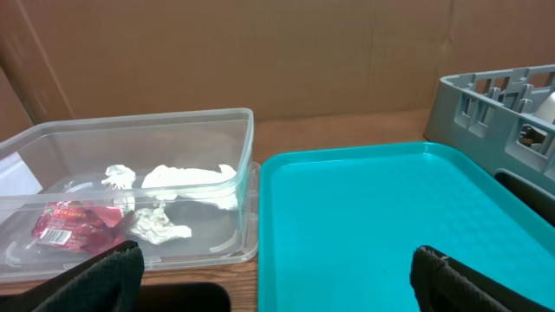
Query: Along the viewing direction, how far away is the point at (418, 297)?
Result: Roughly 9.2 centimeters
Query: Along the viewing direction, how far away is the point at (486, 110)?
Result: Roughly 37.0 centimeters
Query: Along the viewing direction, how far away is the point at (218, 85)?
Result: Roughly 56.9 centimeters
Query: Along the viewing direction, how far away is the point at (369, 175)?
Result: Roughly 40.6 centimeters
